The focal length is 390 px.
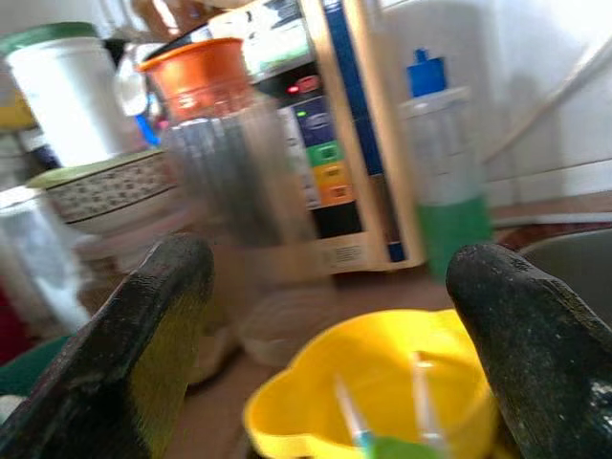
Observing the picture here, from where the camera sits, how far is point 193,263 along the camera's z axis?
3.36 inches

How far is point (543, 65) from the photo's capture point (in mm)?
427

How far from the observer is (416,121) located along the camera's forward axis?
31.5 centimetres

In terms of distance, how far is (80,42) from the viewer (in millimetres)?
436

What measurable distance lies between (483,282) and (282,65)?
0.988 feet

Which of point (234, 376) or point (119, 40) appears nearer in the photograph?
point (234, 376)

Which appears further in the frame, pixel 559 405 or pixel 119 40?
pixel 119 40

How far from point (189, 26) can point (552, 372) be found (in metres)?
0.406

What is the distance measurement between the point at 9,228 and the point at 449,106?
1.350ft

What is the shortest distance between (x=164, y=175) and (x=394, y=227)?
0.681 ft

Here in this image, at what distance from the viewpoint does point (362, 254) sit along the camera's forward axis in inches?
14.99

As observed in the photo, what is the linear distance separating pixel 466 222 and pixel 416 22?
0.269 metres

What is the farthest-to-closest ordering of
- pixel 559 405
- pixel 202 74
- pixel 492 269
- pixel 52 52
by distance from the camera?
pixel 52 52
pixel 202 74
pixel 492 269
pixel 559 405

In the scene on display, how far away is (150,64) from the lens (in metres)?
0.254

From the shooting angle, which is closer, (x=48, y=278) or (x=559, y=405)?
(x=559, y=405)

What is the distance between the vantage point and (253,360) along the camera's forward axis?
339mm

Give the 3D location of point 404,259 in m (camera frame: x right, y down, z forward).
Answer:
(0.093, 0.030, 0.371)

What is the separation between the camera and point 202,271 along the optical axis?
91 millimetres

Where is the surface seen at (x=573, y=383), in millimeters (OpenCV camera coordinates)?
(41, 24, 59)

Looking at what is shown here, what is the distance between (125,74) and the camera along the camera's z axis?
421 millimetres

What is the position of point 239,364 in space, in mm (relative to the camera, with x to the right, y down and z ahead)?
(-61, 121, 337)

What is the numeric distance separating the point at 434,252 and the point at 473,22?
280 millimetres

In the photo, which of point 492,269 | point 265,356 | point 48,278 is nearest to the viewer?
point 492,269
